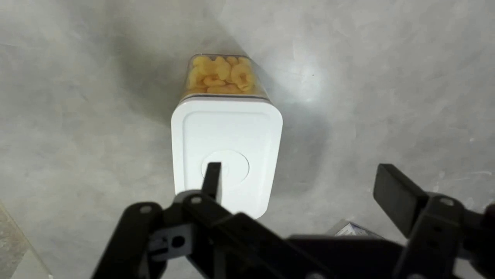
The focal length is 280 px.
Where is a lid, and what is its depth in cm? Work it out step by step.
Position in the image: (226, 128)
Edge pixels: (172, 144), (276, 161)
Size in the image = sqrt((276 - 172)^2 + (161 - 144)^2) = 105 px
Physical size ≈ 10.6 cm
Depth = focal length * physical size / size in the image = 280 * 10.6 / 105 = 28.3 cm
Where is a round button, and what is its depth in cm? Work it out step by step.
Position in the image: (234, 162)
Edge pixels: (205, 158), (247, 175)
Size in the image = sqrt((247 - 205)^2 + (175 - 158)^2) = 45 px
Physical size ≈ 4.8 cm
Depth = focal length * physical size / size in the image = 280 * 4.8 / 45 = 29.9 cm
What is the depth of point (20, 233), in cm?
54.5
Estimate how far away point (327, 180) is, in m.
0.55
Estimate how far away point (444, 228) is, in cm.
9.2
